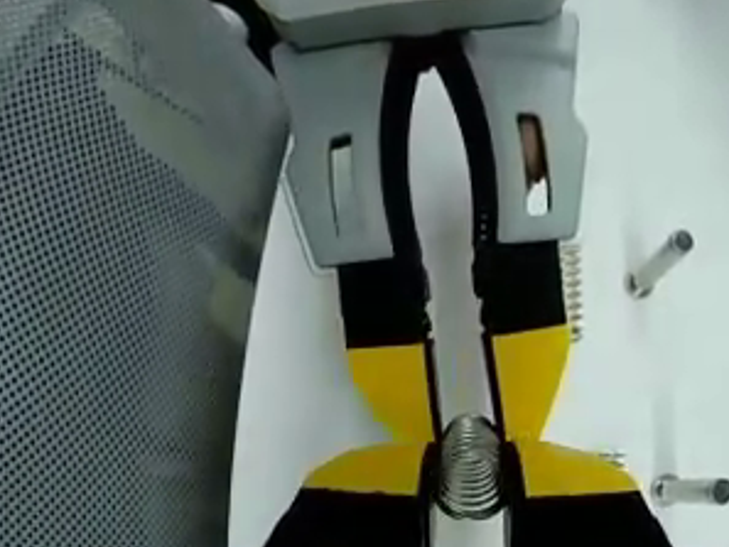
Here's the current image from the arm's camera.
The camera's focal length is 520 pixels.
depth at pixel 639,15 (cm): 32.7
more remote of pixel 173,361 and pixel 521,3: pixel 173,361
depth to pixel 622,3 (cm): 33.4
